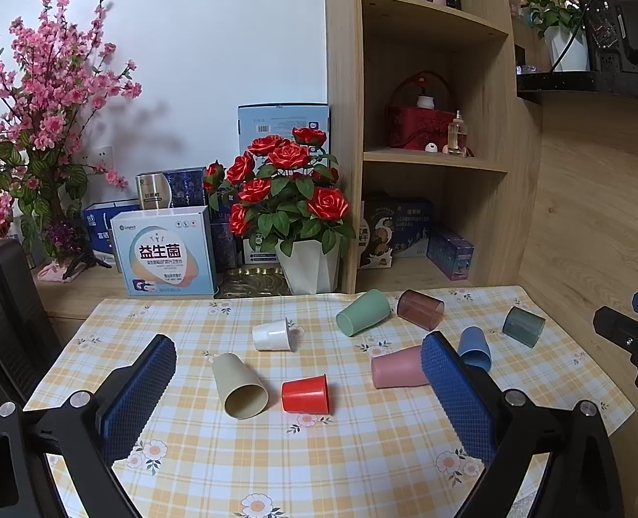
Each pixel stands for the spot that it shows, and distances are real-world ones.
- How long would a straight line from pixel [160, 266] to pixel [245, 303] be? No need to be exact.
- 11 inches
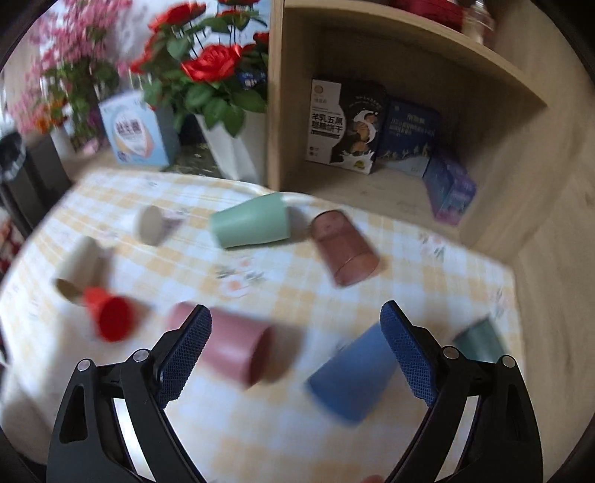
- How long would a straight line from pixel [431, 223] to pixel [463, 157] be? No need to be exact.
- 8 inches
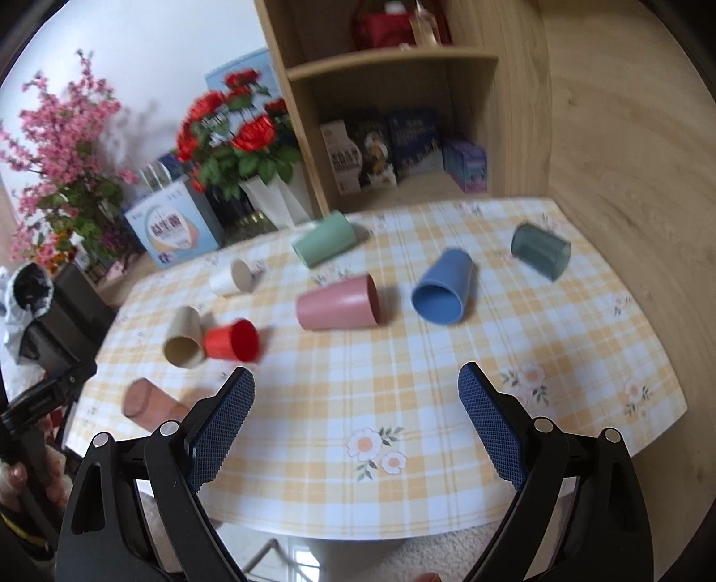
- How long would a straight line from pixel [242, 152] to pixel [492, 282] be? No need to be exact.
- 20 inches
